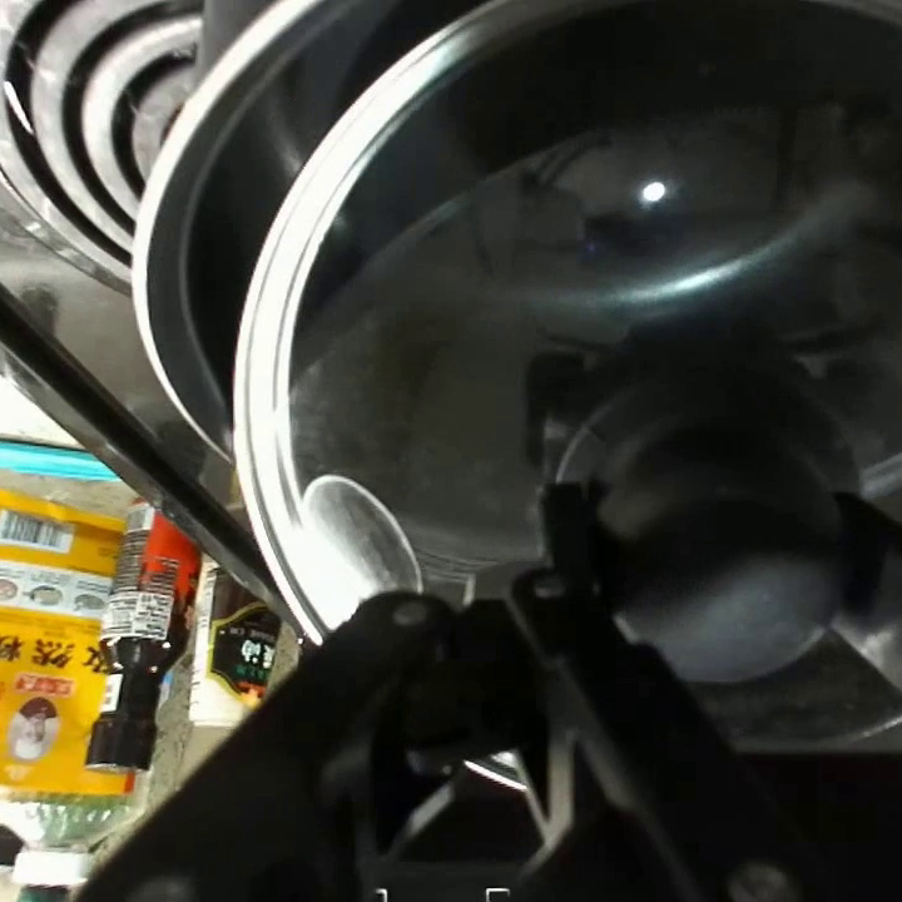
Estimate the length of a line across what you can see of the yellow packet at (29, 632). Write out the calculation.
True size: about 16.7 cm
Opposite edges: (12, 785), (45, 501)
Size in the image = sqrt((45 - 12)^2 + (785 - 501)^2) = 286 px
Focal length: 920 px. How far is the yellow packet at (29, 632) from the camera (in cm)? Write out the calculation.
Depth = focal length * true size / size in the image = 920 * 16.7 / 286 = 53.7 cm
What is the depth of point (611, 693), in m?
0.095
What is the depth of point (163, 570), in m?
0.549
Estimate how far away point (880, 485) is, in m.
0.192
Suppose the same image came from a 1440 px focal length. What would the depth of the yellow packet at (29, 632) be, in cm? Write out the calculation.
Depth = focal length * true size / size in the image = 1440 * 16.7 / 286 = 84.1 cm
